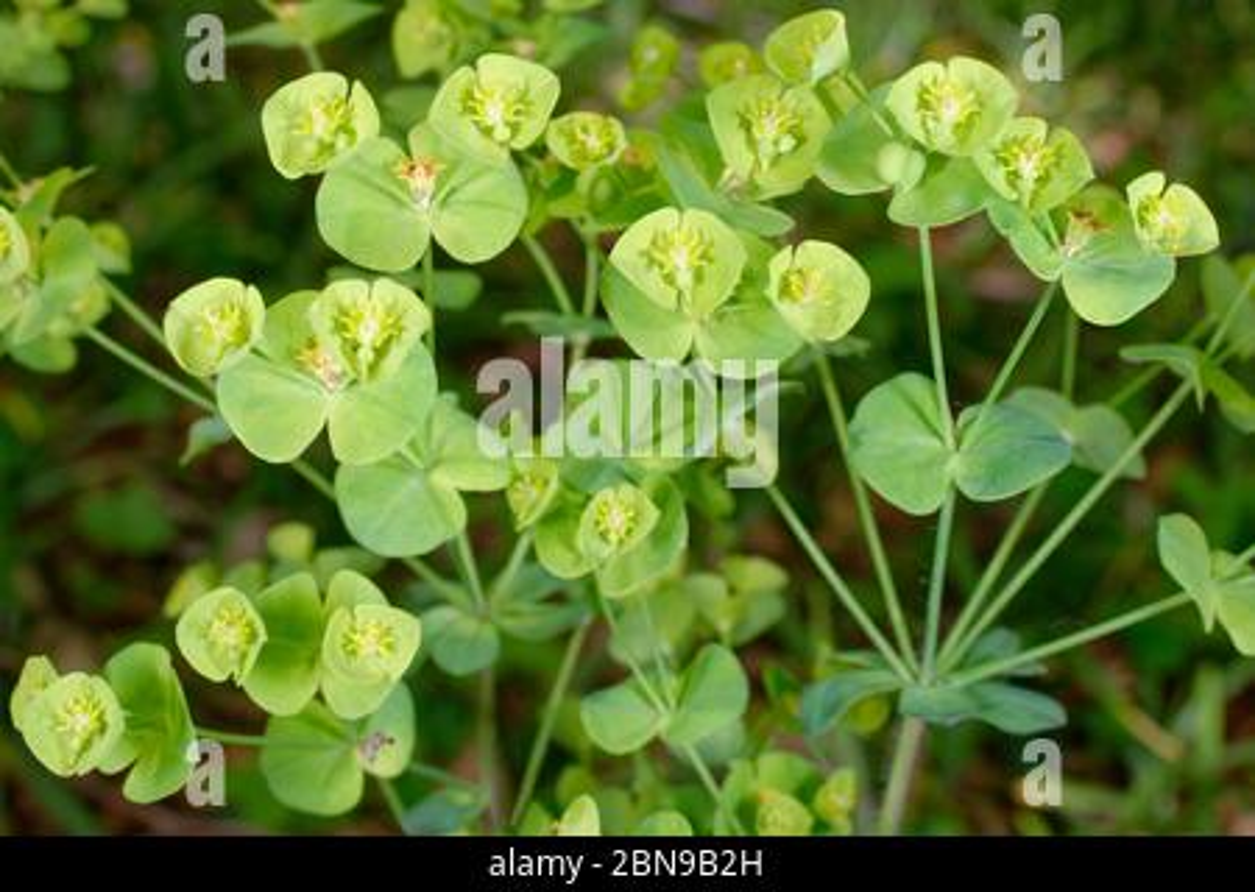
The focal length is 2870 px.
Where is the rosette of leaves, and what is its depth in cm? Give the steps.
Position in the image: (941, 466)
Opposite edges: (852, 439), (1069, 461)
Apparent size = √((1069 - 852)² + (461 - 439)²) = 218 px
Real size ≈ 2.7 cm
Depth = focal length × real size / apparent size = 2870 × 2.7 / 218 = 35.5 cm
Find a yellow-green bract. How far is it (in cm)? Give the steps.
Position in the image: (333, 374)
Opposite edges: (227, 422), (430, 321)
Apparent size = √((430 - 227)² + (422 - 321)²) = 227 px
Real size ≈ 2.7 cm
Depth = focal length × real size / apparent size = 2870 × 2.7 / 227 = 34.1 cm
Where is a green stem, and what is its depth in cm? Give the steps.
Position in the image: (865, 511)
Opposite edges: (818, 349), (913, 667)
Apparent size = √((913 - 818)² + (667 - 349)²) = 332 px
Real size ≈ 4.3 cm
Depth = focal length × real size / apparent size = 2870 × 4.3 / 332 = 37.2 cm
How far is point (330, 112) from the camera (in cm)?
34.1
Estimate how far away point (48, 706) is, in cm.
33.8
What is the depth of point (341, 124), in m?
0.34
